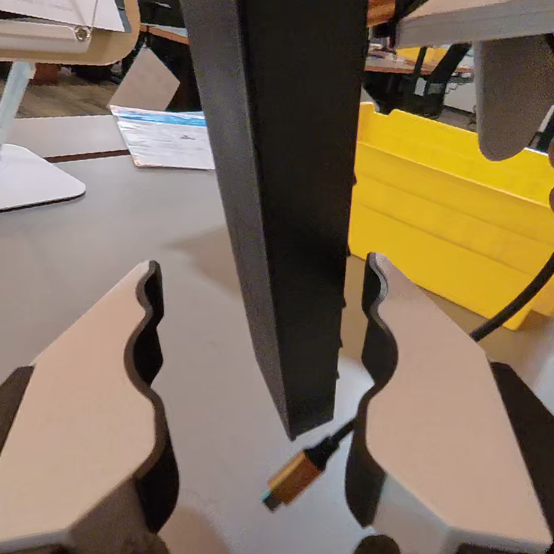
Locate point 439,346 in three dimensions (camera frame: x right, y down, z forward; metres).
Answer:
(0.034, 0.015, 0.096)

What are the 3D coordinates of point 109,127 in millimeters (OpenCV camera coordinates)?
(-242, -213, 667)

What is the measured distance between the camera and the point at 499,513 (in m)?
0.06

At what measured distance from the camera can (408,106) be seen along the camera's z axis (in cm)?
390.1

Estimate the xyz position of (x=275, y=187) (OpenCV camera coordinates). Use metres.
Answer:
(0.000, -0.017, 0.091)

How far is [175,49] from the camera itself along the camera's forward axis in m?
2.57

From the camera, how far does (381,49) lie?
12.676ft

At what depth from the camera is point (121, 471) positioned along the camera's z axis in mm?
67

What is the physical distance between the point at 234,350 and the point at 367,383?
0.09 m

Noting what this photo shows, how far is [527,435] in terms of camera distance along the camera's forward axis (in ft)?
0.25

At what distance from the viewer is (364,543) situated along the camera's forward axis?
5.9cm

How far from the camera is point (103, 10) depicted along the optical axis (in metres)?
0.38

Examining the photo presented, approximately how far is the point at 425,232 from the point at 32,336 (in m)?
0.30

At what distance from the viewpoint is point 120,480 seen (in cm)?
6.6
